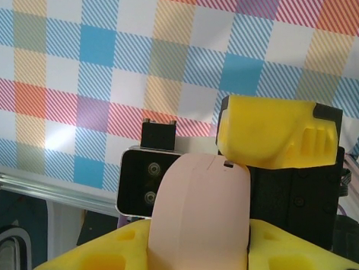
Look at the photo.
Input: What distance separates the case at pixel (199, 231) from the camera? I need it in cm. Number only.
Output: 7.7
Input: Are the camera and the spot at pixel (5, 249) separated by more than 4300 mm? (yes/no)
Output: no
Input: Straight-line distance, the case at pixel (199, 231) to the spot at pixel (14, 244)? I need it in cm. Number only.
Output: 367.1
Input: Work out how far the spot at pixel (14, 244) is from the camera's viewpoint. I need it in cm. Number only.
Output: 314.9
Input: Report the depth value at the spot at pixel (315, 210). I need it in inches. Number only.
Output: 6.4
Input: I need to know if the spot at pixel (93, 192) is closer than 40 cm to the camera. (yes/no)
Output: no
